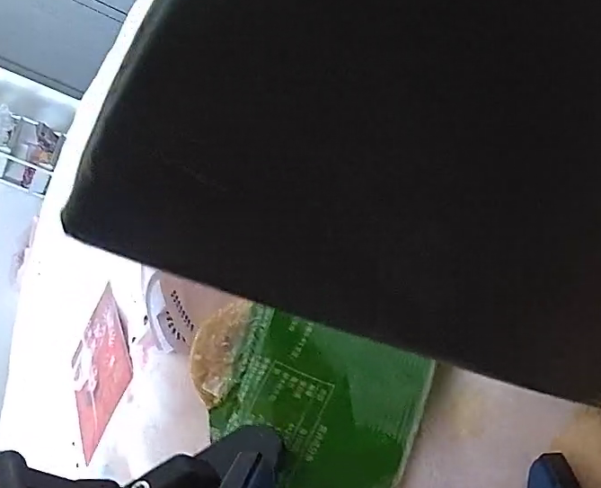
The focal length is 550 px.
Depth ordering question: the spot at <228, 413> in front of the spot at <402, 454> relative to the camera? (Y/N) N
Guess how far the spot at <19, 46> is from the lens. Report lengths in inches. The estimated depth of the spot at <19, 46> from the camera is 98.1 inches.
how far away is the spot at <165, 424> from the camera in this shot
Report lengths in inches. Along the camera's viewing axis, the spot at <165, 424> is 8.2 inches out.
